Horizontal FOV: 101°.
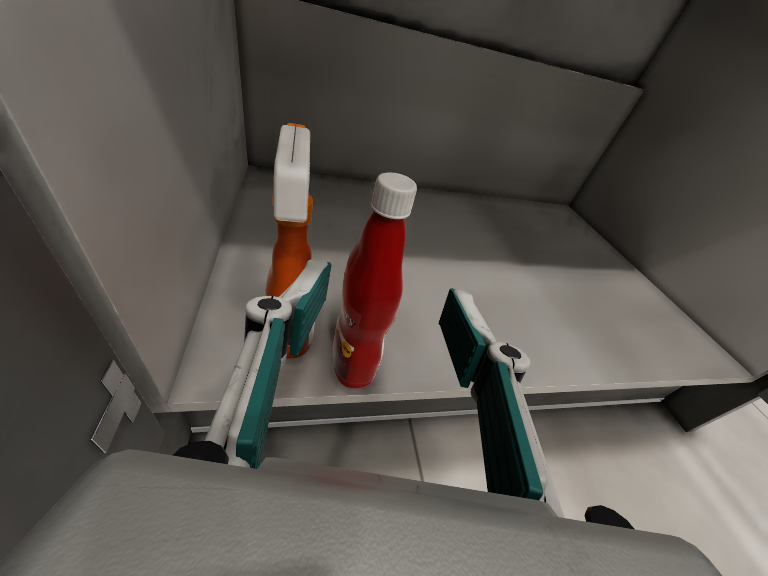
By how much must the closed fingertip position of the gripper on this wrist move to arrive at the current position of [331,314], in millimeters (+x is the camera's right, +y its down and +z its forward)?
(-71, 25, 250)

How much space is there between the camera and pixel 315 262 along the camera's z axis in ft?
0.565

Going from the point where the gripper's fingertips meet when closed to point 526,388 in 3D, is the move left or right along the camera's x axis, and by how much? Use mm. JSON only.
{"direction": "right", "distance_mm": 179}

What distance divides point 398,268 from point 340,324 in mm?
108

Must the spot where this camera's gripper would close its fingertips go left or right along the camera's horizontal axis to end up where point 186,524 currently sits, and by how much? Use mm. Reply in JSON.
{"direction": "left", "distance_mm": 26}

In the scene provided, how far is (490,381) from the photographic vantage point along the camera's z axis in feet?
0.406

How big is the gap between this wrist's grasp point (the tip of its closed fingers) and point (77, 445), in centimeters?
19.1

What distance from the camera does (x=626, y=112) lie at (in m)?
0.720

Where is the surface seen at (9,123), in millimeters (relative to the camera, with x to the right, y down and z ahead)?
(-158, -69, 134)

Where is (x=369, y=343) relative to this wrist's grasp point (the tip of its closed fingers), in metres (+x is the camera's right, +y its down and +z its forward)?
(-0.015, 0.042, 0.129)

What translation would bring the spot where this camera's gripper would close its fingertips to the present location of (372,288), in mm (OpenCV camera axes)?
(-11, -10, 81)

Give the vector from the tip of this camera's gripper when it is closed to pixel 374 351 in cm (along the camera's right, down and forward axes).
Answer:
(-1.1, 5.2, 14.1)

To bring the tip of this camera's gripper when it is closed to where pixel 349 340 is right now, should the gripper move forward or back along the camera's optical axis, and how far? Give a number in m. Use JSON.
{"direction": "forward", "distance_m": 0.133}

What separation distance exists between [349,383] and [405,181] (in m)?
0.216

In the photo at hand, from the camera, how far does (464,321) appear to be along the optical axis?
153 millimetres

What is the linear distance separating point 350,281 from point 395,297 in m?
0.041

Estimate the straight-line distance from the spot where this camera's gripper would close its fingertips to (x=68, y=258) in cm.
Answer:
18.4

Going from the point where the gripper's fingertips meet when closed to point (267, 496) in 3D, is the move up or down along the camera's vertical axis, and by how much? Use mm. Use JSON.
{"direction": "down", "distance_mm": 18}

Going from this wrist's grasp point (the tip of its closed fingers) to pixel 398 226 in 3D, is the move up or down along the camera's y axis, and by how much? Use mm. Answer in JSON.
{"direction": "up", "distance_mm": 57}

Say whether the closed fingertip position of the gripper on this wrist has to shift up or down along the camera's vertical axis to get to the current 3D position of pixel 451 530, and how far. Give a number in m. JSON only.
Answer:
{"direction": "down", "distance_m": 0.024}
